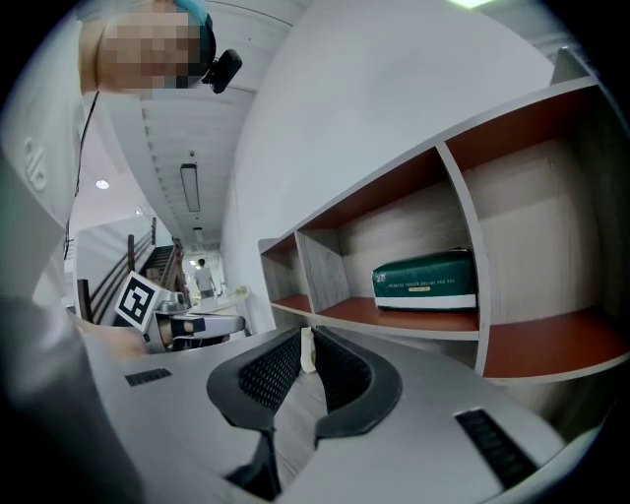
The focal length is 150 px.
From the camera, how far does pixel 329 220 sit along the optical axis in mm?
336

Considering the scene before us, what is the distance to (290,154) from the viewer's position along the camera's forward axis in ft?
1.853

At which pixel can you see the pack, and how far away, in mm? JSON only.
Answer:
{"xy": [426, 280], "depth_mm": 180}

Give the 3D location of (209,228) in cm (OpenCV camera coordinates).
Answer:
(-278.0, -59.8, 342.1)

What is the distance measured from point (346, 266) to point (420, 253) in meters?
0.198

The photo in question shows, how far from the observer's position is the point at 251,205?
41.74 inches

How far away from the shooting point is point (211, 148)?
1.411 metres

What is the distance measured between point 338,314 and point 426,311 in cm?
17.2

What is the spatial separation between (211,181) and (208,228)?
191.9cm

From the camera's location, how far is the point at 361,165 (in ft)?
1.072

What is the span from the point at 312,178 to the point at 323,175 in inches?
2.16

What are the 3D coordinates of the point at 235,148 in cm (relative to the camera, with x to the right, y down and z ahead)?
(-98.6, -129.3, 151.0)

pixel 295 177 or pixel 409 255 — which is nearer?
pixel 409 255

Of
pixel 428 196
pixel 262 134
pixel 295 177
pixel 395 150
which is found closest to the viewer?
pixel 428 196

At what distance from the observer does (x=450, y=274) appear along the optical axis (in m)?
0.153

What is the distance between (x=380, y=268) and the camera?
0.824 feet

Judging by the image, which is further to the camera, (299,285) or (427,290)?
(299,285)

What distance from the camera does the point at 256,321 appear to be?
141.4 cm
